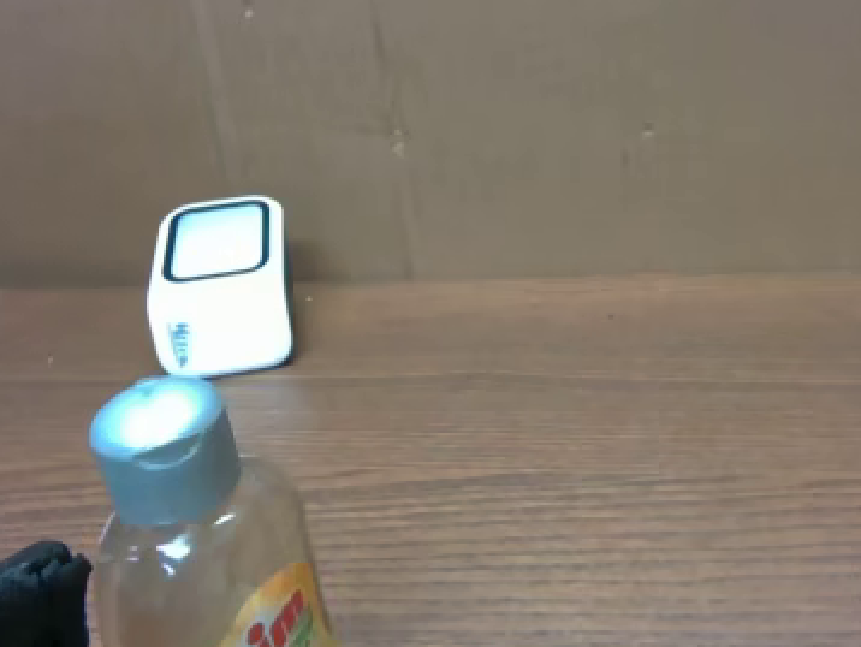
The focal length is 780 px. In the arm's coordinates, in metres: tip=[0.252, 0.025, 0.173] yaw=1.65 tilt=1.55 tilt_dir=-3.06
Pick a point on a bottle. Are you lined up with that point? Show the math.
Bottle: at (212, 616)
Spot straight below the gripper: below the image
Error right in the image: about -0.077 m
Error up in the image: about 0.067 m
Image right, in the arm's axes = (cos(yaw), sin(yaw)) = (cos(1.65), sin(1.65)) = (-0.079, 0.997)
Image up, in the arm's axes = (-sin(yaw), cos(yaw)) = (-0.997, -0.079)
Move = error right * image right + error up * image up = -0.077 * (-0.079, 0.997) + 0.067 * (-0.997, -0.079) = (-0.061, -0.082) m
Target = tip + move = (0.252, 0.025) + (-0.061, -0.082) = (0.191, -0.057) m
Distance to move = sqrt((-0.061)^2 + (-0.082)^2) = 0.102 m
Lined up (within 0.02 m)? 0.102 >= 0.02, so no
